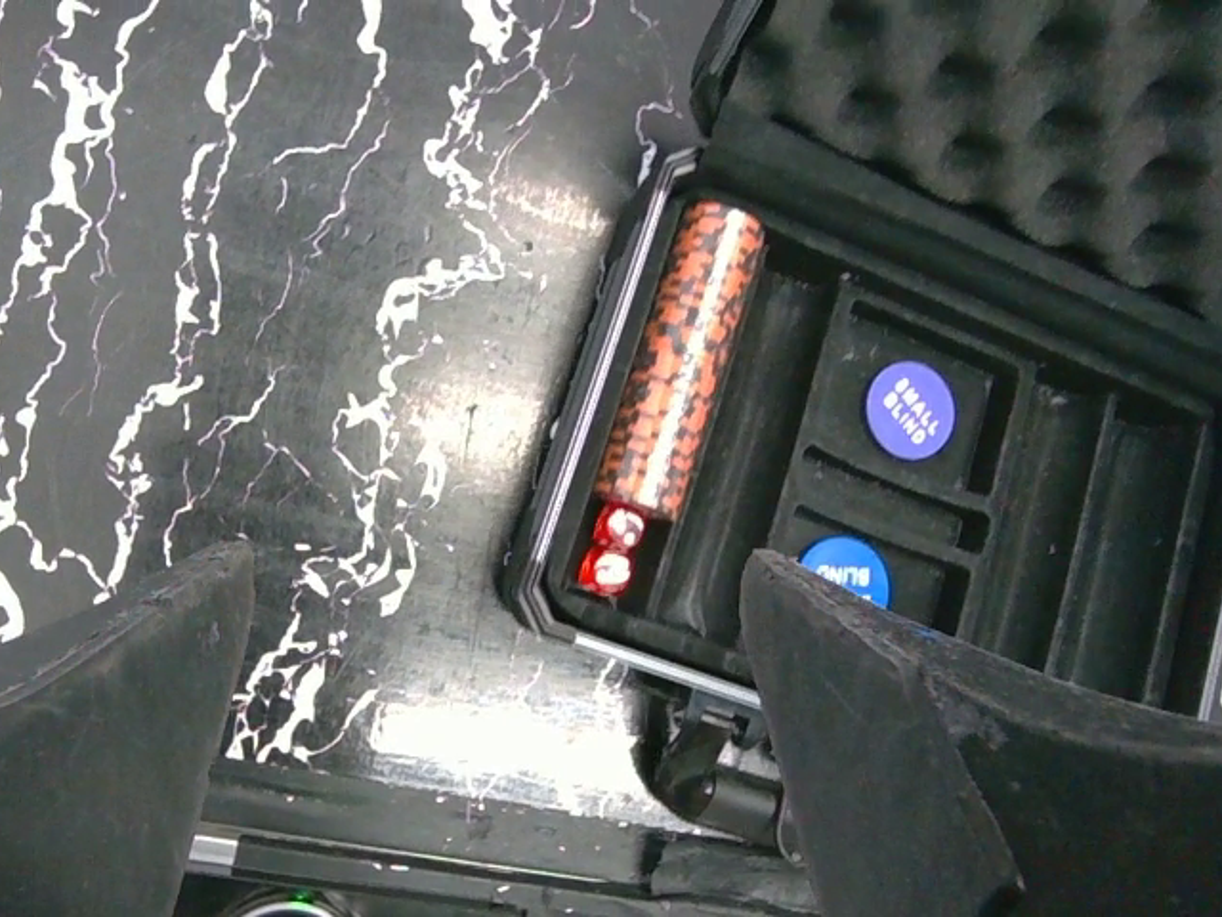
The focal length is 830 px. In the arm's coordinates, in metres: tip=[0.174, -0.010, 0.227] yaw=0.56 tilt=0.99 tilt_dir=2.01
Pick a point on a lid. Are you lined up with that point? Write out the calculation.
Lid: pixel (1119, 132)
Going straight down, the gripper lands at: (407, 557)
Error right in the picture: about 0.263 m
Error up in the picture: about 0.164 m
Picture right, in the arm's axes = (cos(yaw), sin(yaw)) = (cos(0.56), sin(0.56)) = (0.847, 0.531)
Picture up, in the arm's axes = (-sin(yaw), cos(yaw)) = (-0.531, 0.847)
Move = error right * picture right + error up * picture up = 0.263 * (0.847, 0.531) + 0.164 * (-0.531, 0.847) = (0.136, 0.279) m
Goal = tip + move = (0.174, -0.010) + (0.136, 0.279) = (0.310, 0.269) m
Distance to move = sqrt(0.136^2 + 0.279^2) = 0.310 m
Lined up (within 0.02 m)? 0.310 >= 0.02, so no
